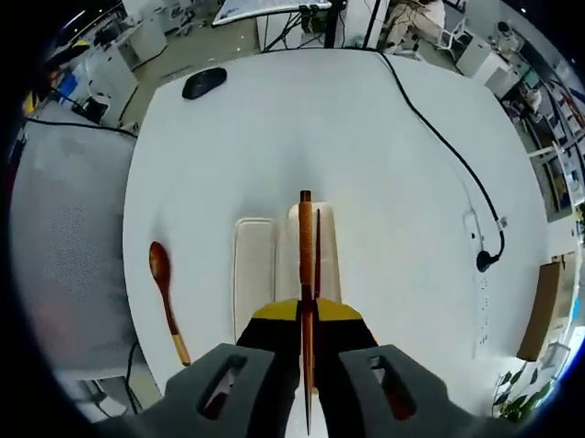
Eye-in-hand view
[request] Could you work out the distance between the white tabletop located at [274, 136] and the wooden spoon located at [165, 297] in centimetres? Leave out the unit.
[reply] 28.1
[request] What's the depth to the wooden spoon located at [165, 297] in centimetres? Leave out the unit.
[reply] 21.2
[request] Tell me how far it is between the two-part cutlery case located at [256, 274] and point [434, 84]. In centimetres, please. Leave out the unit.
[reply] 58.9
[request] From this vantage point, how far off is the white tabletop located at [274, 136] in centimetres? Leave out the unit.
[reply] 26.9
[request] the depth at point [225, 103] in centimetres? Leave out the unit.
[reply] 29.1
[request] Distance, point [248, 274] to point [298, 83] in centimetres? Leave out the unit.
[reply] 33.3
